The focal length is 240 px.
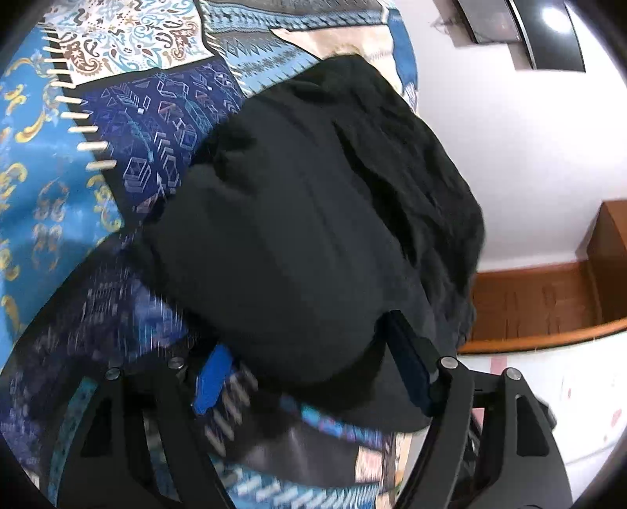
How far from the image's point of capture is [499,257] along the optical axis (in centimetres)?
174.0

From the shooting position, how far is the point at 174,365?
63 mm

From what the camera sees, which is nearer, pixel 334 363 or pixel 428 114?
pixel 334 363

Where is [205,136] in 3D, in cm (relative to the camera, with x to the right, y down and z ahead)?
(-5.8, -6.2, 10.8)

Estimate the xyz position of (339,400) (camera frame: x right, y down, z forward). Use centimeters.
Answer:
(1.2, 7.0, 9.7)

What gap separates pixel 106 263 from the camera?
6.8 centimetres

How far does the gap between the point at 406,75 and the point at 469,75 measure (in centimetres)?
89.7

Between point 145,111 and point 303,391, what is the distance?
0.15 meters

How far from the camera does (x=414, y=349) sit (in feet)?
0.26

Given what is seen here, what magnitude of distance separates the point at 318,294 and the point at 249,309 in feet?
0.08

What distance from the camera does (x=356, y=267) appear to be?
102 mm

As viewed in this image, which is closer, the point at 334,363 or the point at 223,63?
the point at 334,363

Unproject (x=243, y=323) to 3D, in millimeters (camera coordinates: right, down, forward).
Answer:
(-24, 25, 78)

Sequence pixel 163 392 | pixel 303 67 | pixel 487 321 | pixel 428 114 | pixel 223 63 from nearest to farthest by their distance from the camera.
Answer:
pixel 163 392
pixel 223 63
pixel 303 67
pixel 428 114
pixel 487 321

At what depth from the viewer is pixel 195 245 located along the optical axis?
0.07 m

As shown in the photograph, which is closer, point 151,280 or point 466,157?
point 151,280

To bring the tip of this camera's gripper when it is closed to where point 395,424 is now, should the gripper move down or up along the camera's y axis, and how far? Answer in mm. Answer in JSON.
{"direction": "down", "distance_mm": 59}

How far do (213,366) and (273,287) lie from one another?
36mm

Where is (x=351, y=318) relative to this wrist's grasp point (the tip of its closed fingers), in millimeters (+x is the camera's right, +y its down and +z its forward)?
(15, -8, -37)

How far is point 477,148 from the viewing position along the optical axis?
44.00 inches

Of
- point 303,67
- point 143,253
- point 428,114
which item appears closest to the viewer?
point 143,253

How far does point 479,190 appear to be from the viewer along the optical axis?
1338 mm

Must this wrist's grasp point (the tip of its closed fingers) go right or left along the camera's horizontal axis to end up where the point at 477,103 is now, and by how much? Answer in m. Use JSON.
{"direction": "right", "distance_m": 0.903}

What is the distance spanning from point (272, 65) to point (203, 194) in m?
0.20

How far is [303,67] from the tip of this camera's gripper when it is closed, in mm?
247

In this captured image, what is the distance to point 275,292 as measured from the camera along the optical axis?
8.0 cm

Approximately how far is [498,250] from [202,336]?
91.83 inches
